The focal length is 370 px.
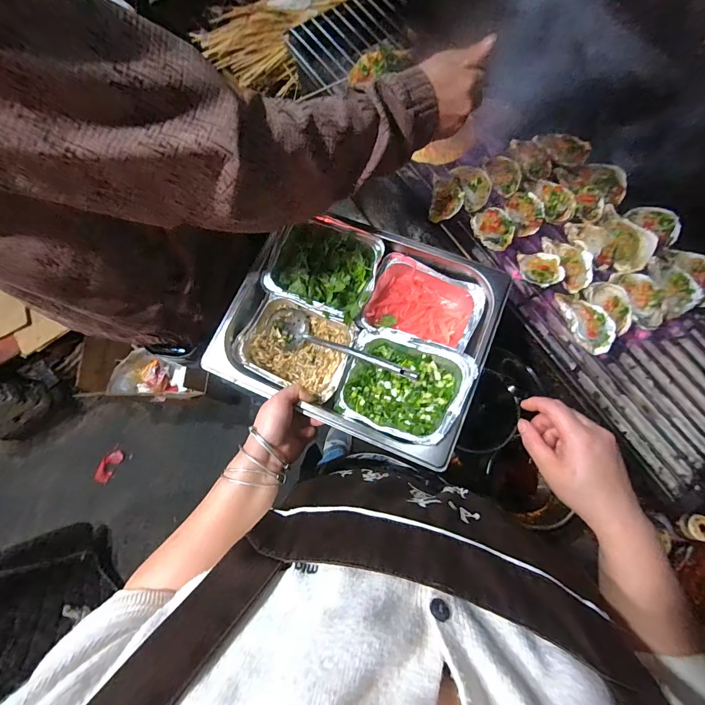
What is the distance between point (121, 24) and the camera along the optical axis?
25.0cm

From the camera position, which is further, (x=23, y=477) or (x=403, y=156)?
(x=23, y=477)

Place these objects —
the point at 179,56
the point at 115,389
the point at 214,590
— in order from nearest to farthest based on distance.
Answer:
the point at 214,590, the point at 179,56, the point at 115,389

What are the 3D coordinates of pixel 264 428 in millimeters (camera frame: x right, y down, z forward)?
(-96, 83, 399)

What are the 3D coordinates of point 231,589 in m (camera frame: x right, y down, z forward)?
(-0.064, 0.125, 0.192)

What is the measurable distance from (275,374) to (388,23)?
786 mm

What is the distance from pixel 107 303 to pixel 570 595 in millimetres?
543

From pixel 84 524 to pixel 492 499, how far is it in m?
1.45

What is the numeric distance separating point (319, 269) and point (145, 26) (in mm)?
299

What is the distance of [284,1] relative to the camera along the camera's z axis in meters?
0.99

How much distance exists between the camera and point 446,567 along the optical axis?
0.22 m

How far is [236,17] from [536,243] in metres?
1.03

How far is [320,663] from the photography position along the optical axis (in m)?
0.16

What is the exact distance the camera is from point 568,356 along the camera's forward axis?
557 mm

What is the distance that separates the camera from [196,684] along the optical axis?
0.522 feet

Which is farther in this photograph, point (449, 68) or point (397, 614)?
point (449, 68)

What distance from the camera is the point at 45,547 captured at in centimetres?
114.0

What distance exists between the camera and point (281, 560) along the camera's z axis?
21.4 centimetres

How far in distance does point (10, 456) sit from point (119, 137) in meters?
1.81

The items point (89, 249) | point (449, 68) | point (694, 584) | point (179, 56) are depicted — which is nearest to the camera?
point (179, 56)

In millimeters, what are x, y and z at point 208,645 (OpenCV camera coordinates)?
(-66, 135, 168)

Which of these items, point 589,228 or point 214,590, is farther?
point 589,228

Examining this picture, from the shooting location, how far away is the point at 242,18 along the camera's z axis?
3.205ft
